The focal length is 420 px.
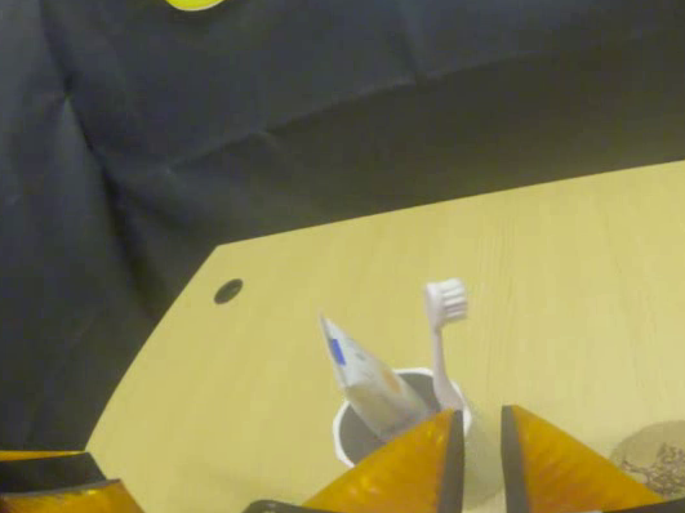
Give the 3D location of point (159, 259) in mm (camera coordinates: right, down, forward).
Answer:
(-478, 15, 997)

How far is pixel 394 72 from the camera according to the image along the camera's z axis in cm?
46.6

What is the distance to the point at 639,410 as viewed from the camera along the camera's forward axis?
0.697 feet

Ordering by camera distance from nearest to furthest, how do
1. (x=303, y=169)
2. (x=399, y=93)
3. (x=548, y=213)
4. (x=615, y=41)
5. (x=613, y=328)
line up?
1. (x=613, y=328)
2. (x=615, y=41)
3. (x=548, y=213)
4. (x=399, y=93)
5. (x=303, y=169)

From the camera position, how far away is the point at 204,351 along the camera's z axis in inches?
20.97

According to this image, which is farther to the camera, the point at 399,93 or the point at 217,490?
the point at 399,93

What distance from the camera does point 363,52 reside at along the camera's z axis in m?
0.464

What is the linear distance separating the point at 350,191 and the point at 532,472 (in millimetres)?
574

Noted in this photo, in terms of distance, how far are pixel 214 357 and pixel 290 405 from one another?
171 mm

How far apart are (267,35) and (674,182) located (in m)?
0.576

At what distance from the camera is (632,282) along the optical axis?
0.298 meters

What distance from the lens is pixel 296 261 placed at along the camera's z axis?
619 millimetres

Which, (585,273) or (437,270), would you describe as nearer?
(585,273)

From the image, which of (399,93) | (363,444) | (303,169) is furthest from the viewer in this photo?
(303,169)

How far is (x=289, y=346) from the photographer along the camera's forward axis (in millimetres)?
457

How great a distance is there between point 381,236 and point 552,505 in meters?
0.502

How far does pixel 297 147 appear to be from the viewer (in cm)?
61.4

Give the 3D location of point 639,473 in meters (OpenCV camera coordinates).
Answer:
(0.167, 0.162, 0.177)

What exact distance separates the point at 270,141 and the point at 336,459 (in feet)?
1.677

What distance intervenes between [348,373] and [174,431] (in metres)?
0.390

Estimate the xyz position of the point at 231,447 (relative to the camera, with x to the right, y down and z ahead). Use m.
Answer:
(-0.127, 0.212, 0.371)

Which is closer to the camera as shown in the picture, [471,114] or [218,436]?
[218,436]

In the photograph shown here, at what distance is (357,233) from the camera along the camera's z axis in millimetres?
602
